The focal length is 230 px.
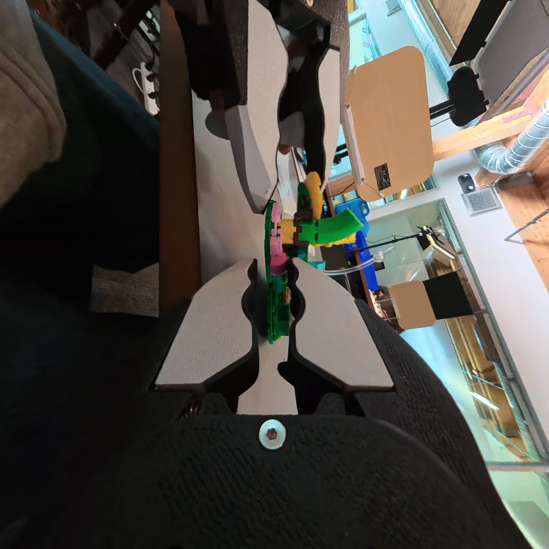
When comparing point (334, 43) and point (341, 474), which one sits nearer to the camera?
point (341, 474)

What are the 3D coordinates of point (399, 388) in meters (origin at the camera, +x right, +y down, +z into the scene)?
(0.034, 0.031, 0.063)

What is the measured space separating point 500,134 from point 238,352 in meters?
3.828

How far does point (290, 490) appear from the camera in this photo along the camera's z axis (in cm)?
4.2

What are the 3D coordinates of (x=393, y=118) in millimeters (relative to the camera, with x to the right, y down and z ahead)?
(325, -427, 632)

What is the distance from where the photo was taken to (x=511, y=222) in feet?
10.902

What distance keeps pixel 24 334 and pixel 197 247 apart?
0.123 meters

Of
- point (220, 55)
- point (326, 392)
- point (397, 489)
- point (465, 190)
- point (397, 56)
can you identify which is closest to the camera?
point (397, 489)

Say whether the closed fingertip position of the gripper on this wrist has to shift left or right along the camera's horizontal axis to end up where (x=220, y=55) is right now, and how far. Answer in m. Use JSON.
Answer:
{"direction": "left", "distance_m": 0.024}

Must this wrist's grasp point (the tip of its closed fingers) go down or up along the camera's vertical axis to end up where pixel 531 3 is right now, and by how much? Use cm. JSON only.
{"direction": "up", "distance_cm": 65.1}

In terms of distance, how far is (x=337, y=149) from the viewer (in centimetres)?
90.3

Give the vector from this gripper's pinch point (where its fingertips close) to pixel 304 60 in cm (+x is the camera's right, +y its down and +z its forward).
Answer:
(2.0, -12.7, 0.1)

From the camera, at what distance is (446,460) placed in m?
0.049

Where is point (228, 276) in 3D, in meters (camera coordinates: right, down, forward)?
(-0.022, 0.001, 0.108)

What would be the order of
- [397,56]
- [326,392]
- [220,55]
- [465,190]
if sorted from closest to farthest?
[326,392] → [220,55] → [397,56] → [465,190]

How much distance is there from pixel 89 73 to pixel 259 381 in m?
0.293

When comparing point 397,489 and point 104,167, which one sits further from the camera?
point 104,167

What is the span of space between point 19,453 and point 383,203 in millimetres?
4853

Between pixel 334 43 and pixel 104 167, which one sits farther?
pixel 104 167

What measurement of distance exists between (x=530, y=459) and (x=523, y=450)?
102 mm

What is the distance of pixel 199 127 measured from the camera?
17.3 centimetres

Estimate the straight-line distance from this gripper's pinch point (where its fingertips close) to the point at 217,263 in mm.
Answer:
38

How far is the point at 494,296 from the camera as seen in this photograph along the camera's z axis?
3244mm

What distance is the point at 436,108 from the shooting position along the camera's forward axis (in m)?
0.896

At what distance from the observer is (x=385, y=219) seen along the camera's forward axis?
160.41 inches

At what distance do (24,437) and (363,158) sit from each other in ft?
2.584

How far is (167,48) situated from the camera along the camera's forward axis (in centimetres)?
19.3
